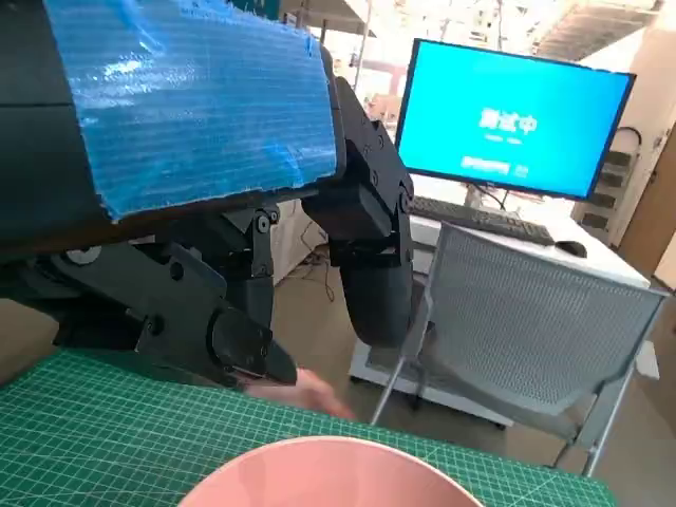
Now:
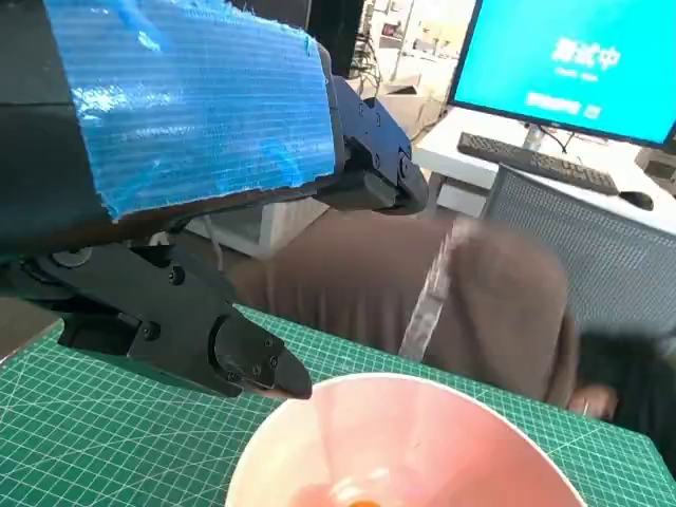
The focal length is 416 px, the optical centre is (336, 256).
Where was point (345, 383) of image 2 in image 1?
[277, 451]
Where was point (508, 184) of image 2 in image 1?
[451, 240]
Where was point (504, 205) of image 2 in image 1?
[450, 260]
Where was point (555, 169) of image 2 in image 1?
[494, 224]
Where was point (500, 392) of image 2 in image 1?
[452, 448]
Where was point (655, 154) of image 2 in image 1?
[588, 207]
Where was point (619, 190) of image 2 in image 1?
[555, 240]
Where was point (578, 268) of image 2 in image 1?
[526, 317]
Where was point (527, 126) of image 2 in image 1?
[466, 186]
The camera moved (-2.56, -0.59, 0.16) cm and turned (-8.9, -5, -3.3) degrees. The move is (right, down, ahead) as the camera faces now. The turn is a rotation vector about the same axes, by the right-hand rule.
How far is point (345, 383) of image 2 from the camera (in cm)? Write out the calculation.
Match in image 1: (277, 451)
Lens distortion: small
With the camera's turn undone = (277, 451) rotated by (8.9, 5, 3.3) degrees = (307, 373)
Shift in x = 307 - 345 = -38 px
Pixels from centre = 307 - 336 = -29 px
Depth = (focal length * move right - pixels from centre * move ahead) / shift = (416 * (-2.56) - (-29) * 0.16) / (-38) = (-1064.96 - (-4.64)) / (-38) = -1060.32 / (-38) = 27.9 cm
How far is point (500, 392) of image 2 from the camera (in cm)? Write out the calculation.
Match in image 1: (452, 448)
Lens distortion: small
With the camera's turn undone = (452, 448) rotated by (8.9, 5, 3.3) degrees = (475, 385)
Shift in x = 475 - 500 = -25 px
Pixels from centre = 475 - 336 = 139 px
Depth = (focal length * move right - pixels from centre * move ahead) / shift = (416 * (-2.56) - 139 * 0.16) / (-25) = (-1064.96 - 22.24) / (-25) = -1087.2 / (-25) = 43.5 cm
